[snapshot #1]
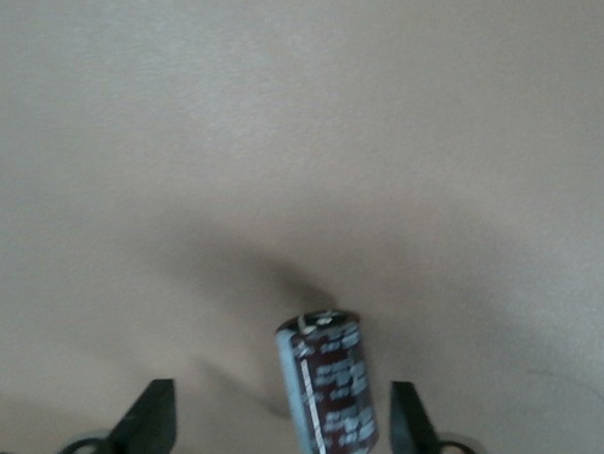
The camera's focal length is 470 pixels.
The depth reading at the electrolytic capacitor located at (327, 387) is 15.7 cm.
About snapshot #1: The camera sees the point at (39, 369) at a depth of 18.7 cm.
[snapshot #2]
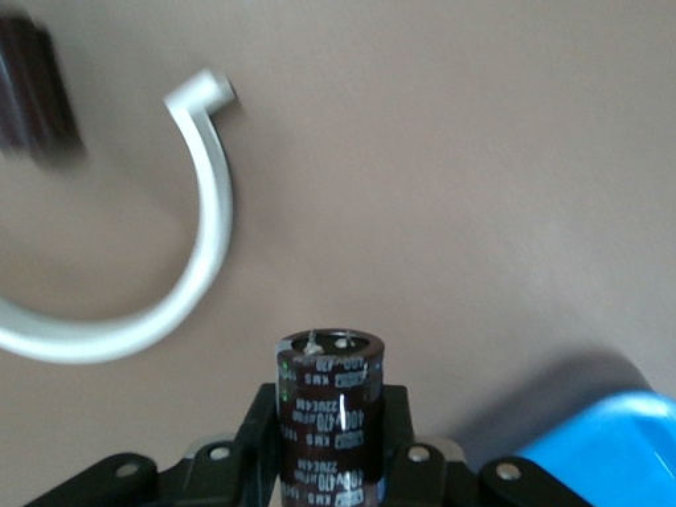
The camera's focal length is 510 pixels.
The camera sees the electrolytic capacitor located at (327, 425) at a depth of 13.0 cm.
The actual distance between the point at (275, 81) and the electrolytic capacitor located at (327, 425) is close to 17.9 cm.
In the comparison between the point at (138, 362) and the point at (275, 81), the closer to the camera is the point at (275, 81).
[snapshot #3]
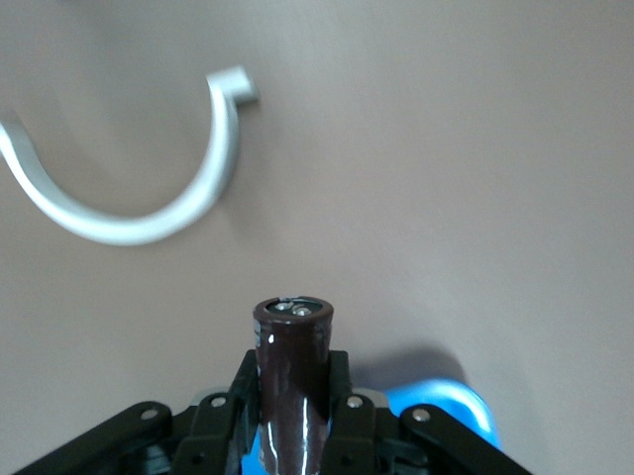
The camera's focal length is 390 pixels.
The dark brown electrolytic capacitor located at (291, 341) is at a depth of 12.9 cm.
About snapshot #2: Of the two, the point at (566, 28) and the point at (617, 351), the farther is the point at (617, 351).
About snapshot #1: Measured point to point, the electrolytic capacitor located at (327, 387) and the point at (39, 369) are 11.7 cm apart.
